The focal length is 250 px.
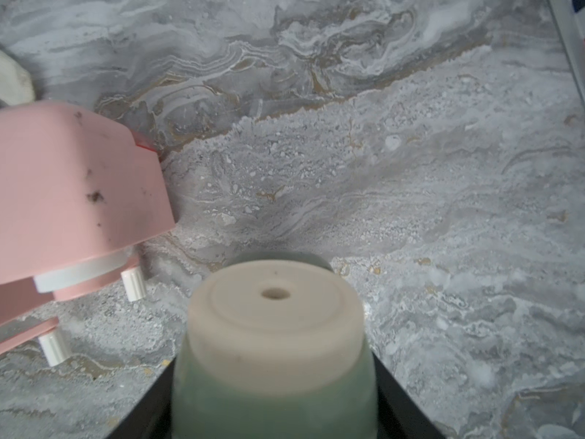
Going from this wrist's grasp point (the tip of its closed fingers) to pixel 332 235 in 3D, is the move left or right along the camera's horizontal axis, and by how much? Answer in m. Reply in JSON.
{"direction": "right", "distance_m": 0.034}

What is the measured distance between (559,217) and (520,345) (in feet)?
0.300

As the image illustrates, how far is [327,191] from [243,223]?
0.208 ft

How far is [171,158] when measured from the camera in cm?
16.6

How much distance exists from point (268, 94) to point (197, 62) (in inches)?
2.05

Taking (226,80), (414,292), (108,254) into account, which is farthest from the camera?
(414,292)

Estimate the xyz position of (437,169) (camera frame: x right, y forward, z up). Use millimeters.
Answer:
(102, 181, 33)

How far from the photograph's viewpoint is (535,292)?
0.194m

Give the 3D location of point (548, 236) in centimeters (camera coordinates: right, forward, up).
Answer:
(18.4, 19.1, -1.1)

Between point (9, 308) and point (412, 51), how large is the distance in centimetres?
29.2

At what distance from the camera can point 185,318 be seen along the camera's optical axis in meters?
0.176

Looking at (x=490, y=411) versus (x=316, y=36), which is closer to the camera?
(x=316, y=36)

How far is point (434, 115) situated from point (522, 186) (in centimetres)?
8.0

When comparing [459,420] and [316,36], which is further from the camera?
[459,420]

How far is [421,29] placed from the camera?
0.173m

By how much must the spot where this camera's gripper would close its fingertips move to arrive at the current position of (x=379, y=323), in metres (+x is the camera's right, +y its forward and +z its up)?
(0.069, 0.091, -0.022)

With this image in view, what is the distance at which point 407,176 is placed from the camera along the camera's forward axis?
0.180 meters

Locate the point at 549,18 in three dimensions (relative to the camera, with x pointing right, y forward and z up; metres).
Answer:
(0.178, 0.181, 0.130)

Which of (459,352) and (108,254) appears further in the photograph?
(459,352)

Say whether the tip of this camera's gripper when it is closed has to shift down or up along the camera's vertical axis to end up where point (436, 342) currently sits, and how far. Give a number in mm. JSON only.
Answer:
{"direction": "down", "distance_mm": 36}

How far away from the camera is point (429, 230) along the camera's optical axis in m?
0.184

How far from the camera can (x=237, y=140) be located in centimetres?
16.9

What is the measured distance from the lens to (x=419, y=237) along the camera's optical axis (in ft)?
0.603

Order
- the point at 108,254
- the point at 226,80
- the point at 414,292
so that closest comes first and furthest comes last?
the point at 108,254
the point at 226,80
the point at 414,292

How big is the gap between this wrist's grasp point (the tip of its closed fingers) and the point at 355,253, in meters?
0.103

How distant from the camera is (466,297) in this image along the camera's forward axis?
190mm

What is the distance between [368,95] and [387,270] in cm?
11.6
